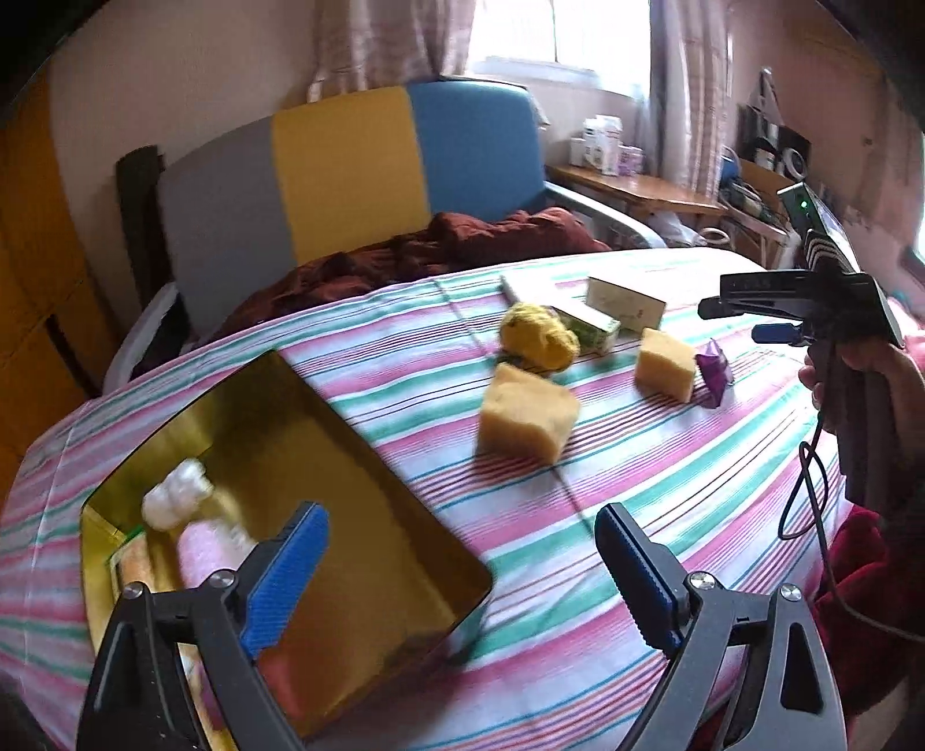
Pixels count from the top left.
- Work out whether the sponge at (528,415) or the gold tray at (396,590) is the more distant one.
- Seen from the camera, of the sponge at (528,415) and the gold tray at (396,590) the further one is the sponge.
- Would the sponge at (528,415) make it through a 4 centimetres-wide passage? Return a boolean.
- false
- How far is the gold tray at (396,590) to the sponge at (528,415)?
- A string stretched from the gold tray at (396,590) to the sponge at (528,415) would measure 14.6 centimetres.
